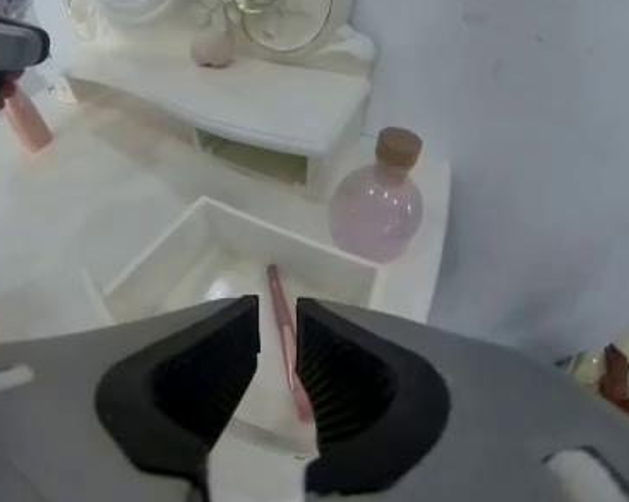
### Which is closer to the camera if you compare the open white drawer located at (148, 268) and point (223, 148)?
open white drawer located at (148, 268)

### Which is closer to the camera if you compare the cork located at (400, 148) and point (69, 223)?
cork located at (400, 148)

### Which is closer to the camera if you compare point (396, 79) and point (131, 55)?
point (396, 79)

### Distance from the open white drawer located at (148, 268) to the cork located at (400, 148), in cm? Just the number.
19.7

### Looking at this photo, what's the depth of point (497, 136), in cm? Just the number.
24.1

